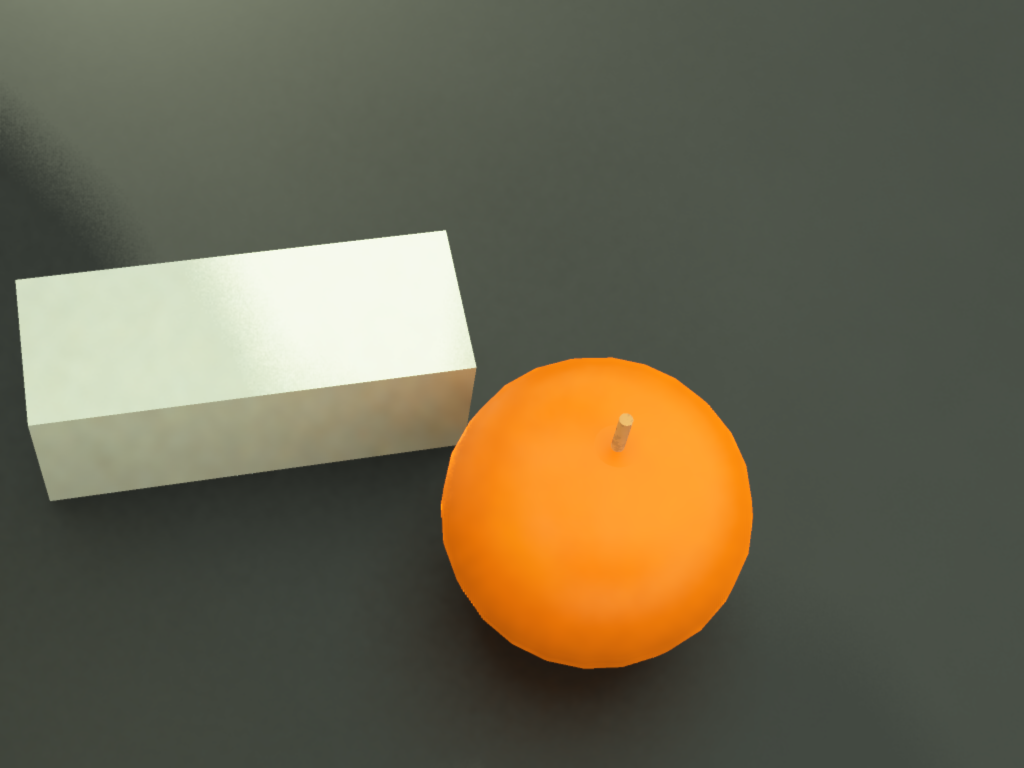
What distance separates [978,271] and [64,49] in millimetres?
221

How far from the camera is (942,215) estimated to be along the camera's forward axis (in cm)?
42.4

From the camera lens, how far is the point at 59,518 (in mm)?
364

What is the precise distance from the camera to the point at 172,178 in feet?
1.338

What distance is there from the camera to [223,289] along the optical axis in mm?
356

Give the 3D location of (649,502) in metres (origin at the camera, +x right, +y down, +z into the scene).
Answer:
(0.025, 0.021, 0.319)

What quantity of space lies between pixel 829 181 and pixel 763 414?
0.221 ft

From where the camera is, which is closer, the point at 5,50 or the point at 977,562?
the point at 977,562

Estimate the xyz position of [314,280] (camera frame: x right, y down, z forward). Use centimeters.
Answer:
(-4.0, -2.1, 35.9)

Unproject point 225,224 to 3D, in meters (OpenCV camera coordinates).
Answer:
(-0.065, -0.036, 0.403)

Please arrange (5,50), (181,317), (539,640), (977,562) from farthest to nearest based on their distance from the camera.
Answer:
(5,50)
(977,562)
(181,317)
(539,640)

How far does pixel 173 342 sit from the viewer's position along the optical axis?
34.9 centimetres

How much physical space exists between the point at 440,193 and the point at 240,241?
0.156 feet

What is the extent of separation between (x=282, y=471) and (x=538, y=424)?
73mm

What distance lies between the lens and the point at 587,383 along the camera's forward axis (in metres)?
0.331

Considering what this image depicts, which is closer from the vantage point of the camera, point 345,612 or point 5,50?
point 345,612

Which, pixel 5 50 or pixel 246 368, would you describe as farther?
pixel 5 50

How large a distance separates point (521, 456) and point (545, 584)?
23 mm

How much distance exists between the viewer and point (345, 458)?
1.234 feet

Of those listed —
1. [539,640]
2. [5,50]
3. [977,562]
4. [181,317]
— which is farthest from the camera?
[5,50]

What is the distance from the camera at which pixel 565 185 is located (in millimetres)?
418

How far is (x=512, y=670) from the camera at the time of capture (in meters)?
0.358

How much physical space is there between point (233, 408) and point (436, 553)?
0.053m
